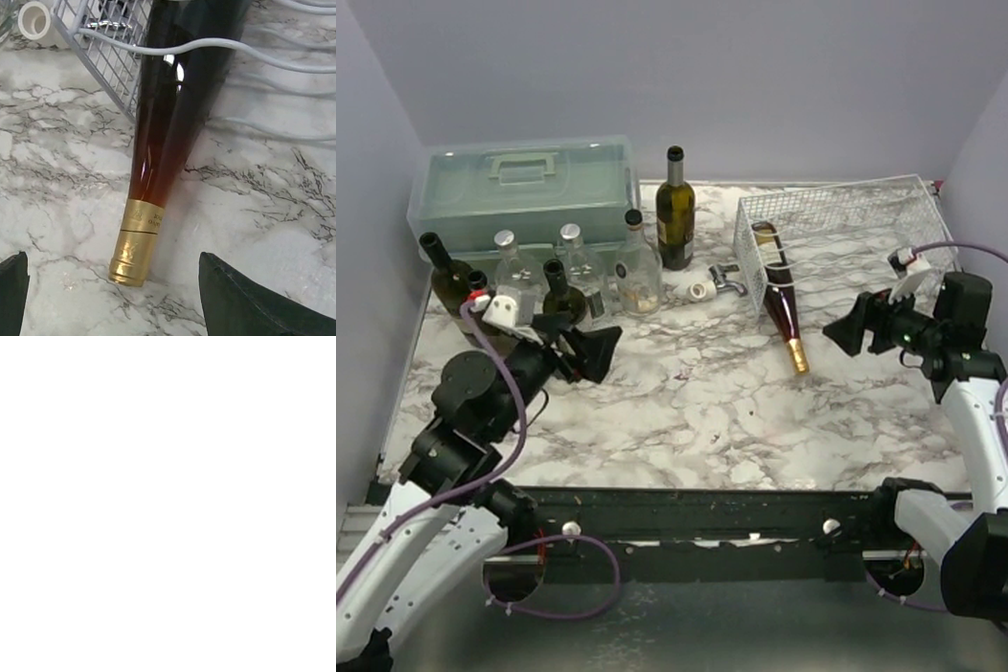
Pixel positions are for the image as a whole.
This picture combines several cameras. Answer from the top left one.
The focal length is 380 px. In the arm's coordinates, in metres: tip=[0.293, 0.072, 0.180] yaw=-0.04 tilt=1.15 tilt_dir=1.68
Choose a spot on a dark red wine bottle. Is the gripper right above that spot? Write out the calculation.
Dark red wine bottle: at (176, 107)
Going straight down, the gripper lands at: (185, 289)
Gap right in the image ≈ 0.012 m (measured in the arm's xy plane; from this camera angle, the point appears left of the landing spot)
Gap up in the image ≈ 0.125 m
Image right, in the arm's axes = (cos(yaw), sin(yaw)) = (cos(-0.04), sin(-0.04)) = (0.999, -0.040)
Image up, in the arm's axes = (-sin(yaw), cos(yaw)) = (0.040, 0.999)
Move = gap right × image right + gap up × image up = 0.012 × (0.999, -0.040) + 0.125 × (0.040, 0.999) = (0.017, 0.124) m
New position = tip + move = (0.293, 0.072) + (0.017, 0.124) = (0.310, 0.196) m
Length of the move = √(0.017² + 0.124²) = 0.125 m
Lined up (within 0.02 m)? 0.125 ≥ 0.02, so no
